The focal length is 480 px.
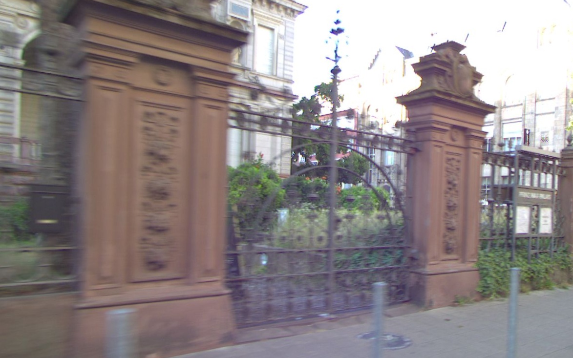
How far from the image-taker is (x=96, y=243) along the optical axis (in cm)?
403

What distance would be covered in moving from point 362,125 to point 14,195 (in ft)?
12.6

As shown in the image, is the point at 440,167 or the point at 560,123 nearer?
the point at 440,167

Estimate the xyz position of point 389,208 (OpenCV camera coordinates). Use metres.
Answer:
(1.35, 0.37, 6.18)

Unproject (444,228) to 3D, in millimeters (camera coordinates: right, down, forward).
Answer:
(2233, 670, 6614)

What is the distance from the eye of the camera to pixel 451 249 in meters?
6.69

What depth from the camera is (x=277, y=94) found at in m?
5.26

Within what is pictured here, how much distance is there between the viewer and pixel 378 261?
22.8ft

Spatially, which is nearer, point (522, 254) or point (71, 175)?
point (71, 175)

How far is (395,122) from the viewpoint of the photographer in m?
6.25

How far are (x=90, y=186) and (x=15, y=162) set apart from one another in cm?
52

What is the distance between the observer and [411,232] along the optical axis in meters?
6.39

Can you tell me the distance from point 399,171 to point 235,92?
8.49ft

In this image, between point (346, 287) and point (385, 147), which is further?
point (346, 287)

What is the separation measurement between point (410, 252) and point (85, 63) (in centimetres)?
440

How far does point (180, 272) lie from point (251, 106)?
176 cm

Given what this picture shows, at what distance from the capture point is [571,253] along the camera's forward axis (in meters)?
8.72

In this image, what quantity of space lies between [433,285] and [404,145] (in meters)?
1.84

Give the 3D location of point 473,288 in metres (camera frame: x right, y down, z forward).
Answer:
(2.71, 1.52, 6.71)

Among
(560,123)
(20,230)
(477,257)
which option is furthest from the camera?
(560,123)

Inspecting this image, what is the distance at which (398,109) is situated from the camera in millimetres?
6289

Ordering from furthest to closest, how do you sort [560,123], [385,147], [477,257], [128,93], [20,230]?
[560,123] → [477,257] → [385,147] → [128,93] → [20,230]

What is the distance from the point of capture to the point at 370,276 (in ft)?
22.7
